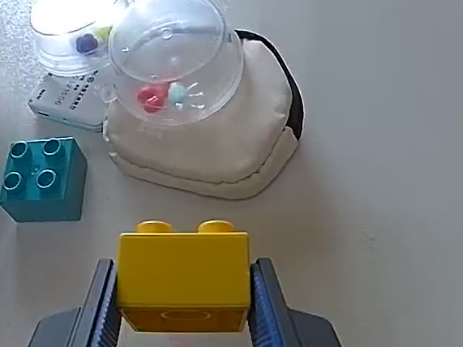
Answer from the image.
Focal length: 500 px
### To end up at the yellow toy brick at (186, 276), does the white pouch have to move farther from the camera or closer to it?
closer

### Does the yellow toy brick at (186, 276) measure narrower than 0.01 meters?
no

### The white pouch doesn't move. Which direction in the frame, up or down, does the yellow toy brick at (186, 276) have to travel to reach it?
up

